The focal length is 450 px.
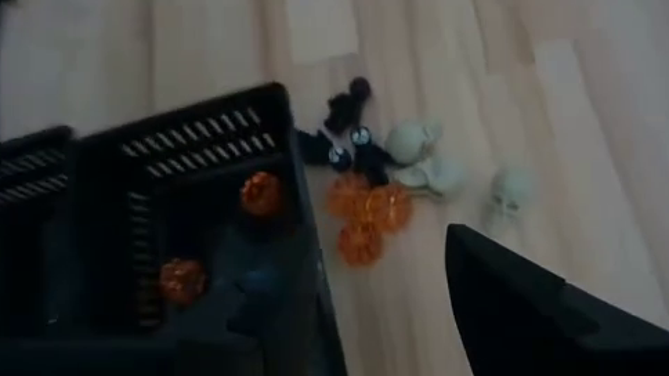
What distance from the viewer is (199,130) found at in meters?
0.229

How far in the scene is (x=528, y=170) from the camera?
23.5 cm

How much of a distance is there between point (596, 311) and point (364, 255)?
0.557 feet

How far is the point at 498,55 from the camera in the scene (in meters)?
0.255

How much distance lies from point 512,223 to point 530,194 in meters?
0.018

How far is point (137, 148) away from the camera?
232 mm

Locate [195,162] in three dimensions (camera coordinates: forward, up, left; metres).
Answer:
(0.251, 0.014, 0.078)

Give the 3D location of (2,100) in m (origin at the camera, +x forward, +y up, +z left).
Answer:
(0.305, 0.061, 0.230)

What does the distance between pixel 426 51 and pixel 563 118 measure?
8.5 cm

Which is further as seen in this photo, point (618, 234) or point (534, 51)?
point (534, 51)

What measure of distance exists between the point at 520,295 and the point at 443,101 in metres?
0.197

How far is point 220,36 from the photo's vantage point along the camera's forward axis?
0.291 metres

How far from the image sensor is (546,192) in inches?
9.08

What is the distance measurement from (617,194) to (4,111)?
380 millimetres

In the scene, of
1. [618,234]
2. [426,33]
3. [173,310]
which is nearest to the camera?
[618,234]

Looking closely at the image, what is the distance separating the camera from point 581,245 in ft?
0.725

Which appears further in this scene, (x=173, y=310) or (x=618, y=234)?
(x=173, y=310)

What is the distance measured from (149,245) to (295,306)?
0.199 m

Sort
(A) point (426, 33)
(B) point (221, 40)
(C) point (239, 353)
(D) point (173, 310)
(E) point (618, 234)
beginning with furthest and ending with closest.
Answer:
(B) point (221, 40) → (A) point (426, 33) → (D) point (173, 310) → (E) point (618, 234) → (C) point (239, 353)

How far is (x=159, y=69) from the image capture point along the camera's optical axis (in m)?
0.291

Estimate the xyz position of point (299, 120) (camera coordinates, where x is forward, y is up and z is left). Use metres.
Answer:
(0.264, 0.040, 0.021)

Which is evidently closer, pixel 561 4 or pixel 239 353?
pixel 239 353

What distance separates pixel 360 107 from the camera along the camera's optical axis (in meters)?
0.256
